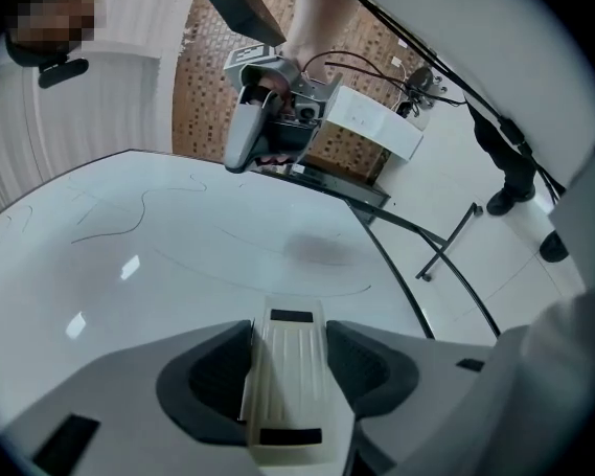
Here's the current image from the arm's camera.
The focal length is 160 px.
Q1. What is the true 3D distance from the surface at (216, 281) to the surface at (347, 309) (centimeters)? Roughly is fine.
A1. 15 cm

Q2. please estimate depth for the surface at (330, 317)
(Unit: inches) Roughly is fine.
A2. 6 in

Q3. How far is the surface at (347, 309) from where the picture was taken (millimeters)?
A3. 174 mm

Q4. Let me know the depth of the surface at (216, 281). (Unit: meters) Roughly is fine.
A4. 0.15 m

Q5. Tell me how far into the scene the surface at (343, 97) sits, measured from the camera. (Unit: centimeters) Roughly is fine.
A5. 103 cm

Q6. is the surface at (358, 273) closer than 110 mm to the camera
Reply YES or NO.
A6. NO

